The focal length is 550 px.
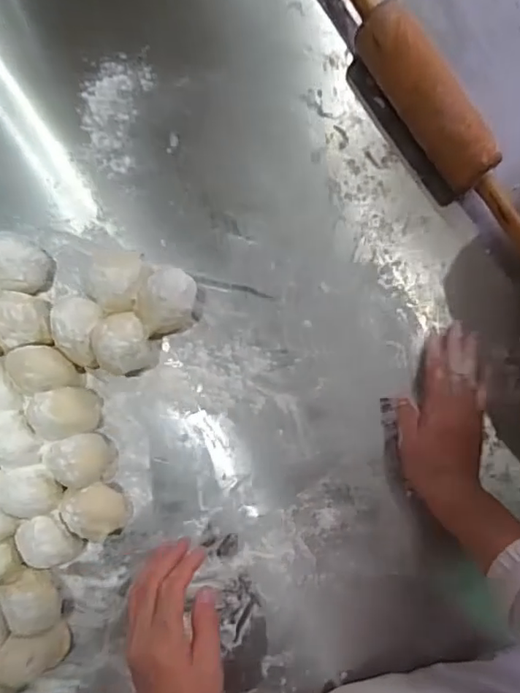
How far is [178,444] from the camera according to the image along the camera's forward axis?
0.551 meters

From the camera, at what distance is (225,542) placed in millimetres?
538

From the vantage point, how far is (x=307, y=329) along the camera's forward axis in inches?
22.05

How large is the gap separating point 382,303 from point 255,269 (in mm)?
130

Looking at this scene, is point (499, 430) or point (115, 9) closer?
point (499, 430)

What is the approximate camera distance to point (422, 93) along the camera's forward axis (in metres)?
0.530

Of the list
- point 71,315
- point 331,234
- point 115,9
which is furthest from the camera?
point 115,9

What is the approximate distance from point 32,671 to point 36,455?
198mm

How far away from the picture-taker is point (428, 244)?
1.873ft

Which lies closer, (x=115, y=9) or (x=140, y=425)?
(x=140, y=425)

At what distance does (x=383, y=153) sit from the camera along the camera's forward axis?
0.581m

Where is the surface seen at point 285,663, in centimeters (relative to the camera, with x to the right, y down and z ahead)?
(2.5, 32.8, 52.2)

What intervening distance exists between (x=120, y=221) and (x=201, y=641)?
391 millimetres

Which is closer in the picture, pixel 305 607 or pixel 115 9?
pixel 305 607

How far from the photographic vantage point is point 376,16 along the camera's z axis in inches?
21.29

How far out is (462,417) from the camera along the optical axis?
512 millimetres

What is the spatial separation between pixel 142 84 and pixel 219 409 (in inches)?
12.18

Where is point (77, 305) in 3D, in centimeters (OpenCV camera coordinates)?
(-15.8, -2.9, 52.1)

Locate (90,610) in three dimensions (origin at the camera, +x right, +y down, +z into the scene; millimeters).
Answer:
(-169, 267, 533)

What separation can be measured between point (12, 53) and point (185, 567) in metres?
1.141

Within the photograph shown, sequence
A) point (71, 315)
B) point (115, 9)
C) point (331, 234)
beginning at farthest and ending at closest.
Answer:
1. point (115, 9)
2. point (331, 234)
3. point (71, 315)

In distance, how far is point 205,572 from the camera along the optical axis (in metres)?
0.533

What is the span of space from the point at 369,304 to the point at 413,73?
7.80 inches
